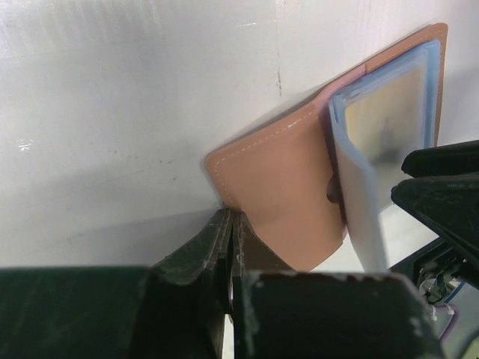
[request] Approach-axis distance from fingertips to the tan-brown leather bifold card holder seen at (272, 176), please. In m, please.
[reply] 0.013
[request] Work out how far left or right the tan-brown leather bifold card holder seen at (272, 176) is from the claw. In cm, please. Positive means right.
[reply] 2.1
